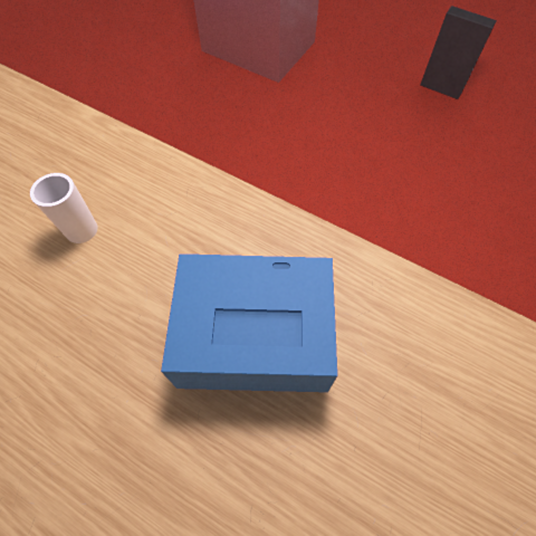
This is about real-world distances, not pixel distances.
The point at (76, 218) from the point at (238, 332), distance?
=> about 9.8 inches
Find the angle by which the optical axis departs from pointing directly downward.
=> about 28 deg
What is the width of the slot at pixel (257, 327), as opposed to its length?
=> about 1.5 inches
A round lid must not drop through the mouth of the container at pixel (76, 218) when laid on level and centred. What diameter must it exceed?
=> about 1.6 inches
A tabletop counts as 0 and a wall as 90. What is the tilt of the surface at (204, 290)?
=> about 0 deg
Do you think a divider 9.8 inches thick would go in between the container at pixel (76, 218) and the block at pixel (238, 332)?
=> no
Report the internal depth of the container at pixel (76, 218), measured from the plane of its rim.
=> about 3.2 inches
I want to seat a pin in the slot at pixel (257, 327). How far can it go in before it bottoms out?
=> about 0.2 inches
